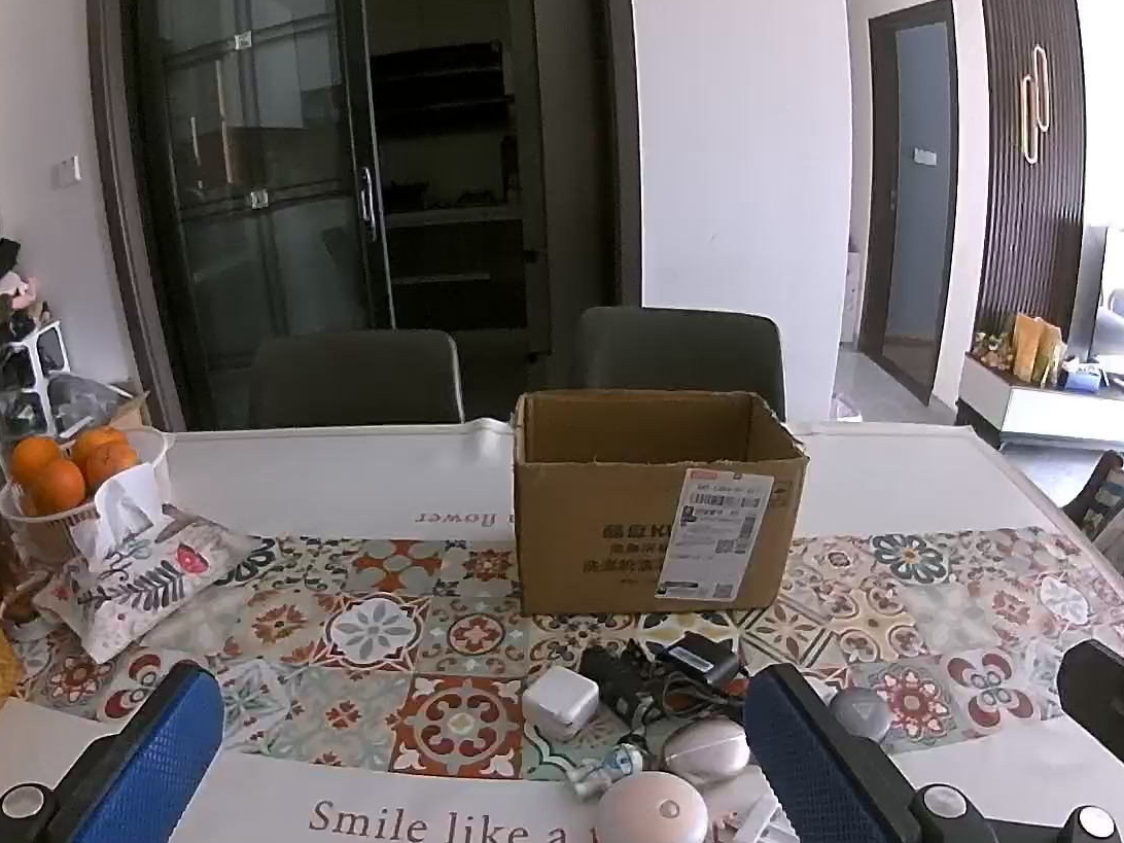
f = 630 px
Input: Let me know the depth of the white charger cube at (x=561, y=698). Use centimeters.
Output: 43 cm
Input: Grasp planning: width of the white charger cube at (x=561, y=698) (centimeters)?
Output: 5 cm
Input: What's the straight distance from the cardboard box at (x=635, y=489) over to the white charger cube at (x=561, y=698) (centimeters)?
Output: 17 cm
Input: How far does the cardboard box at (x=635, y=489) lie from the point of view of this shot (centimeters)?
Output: 48 cm
